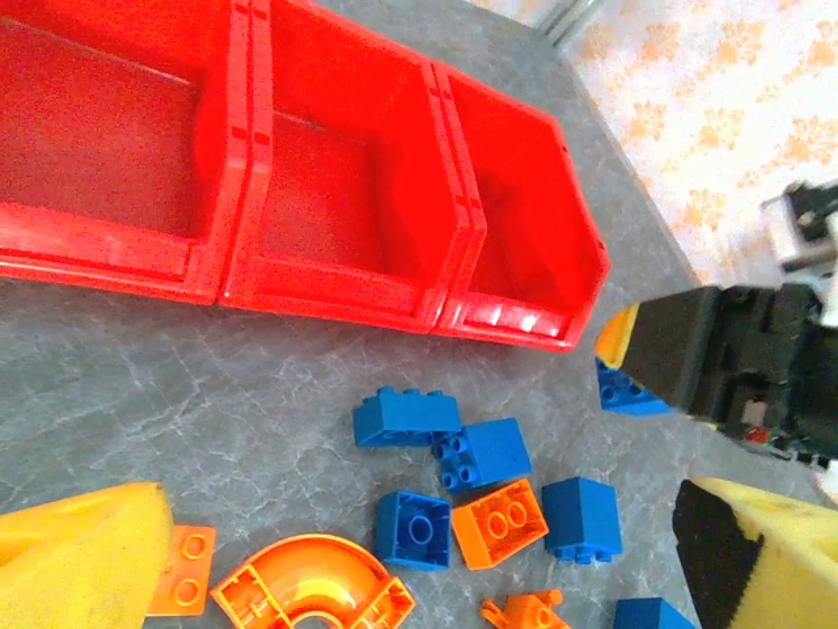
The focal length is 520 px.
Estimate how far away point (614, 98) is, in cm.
70.6
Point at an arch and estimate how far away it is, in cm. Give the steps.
Pixel: (312, 591)
Endpoints: (224, 581), (400, 581)
Apparent size = 400 − 224 = 176 px
Real size ≈ 7.7 cm
Distance from the camera = focal length × real size / apparent size = 520 × 7.7 / 176 = 22.8 cm
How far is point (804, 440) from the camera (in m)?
0.21
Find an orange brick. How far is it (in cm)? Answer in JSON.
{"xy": [498, 523], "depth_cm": 27.6}
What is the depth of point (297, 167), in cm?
33.9
